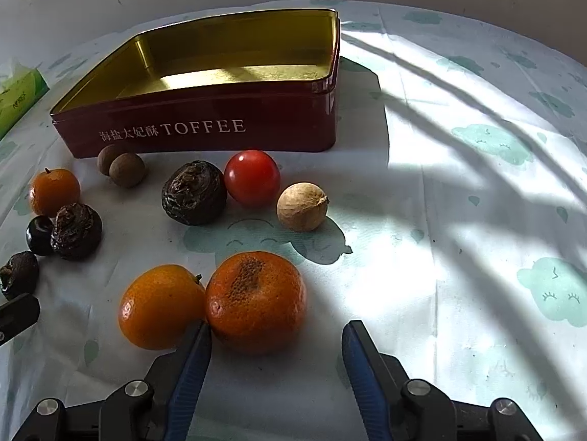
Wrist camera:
How broad is the red tomato? About 2.9 cm across.
distance from camera to the red tomato? About 15.8 cm.
Quick check: how far is the small dark fruit seen at [193, 196] from the red tomato seen at [250, 175]? Roughly 3.2 cm.
